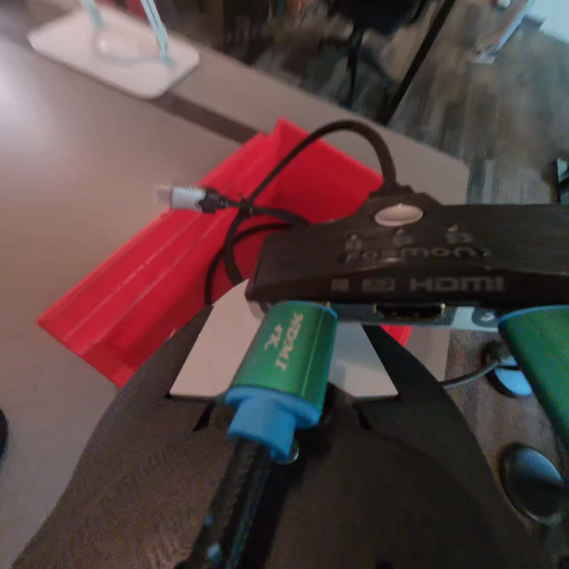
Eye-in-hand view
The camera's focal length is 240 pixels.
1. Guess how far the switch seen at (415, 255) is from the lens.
6.8 centimetres.
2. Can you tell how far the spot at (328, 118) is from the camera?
43.8 centimetres.
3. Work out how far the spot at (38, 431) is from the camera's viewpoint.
21.0 centimetres.
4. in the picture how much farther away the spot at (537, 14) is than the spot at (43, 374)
241.1 centimetres.
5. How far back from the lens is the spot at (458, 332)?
113.4 centimetres.
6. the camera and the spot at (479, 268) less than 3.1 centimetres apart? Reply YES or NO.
NO.
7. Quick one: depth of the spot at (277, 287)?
7.8 centimetres.
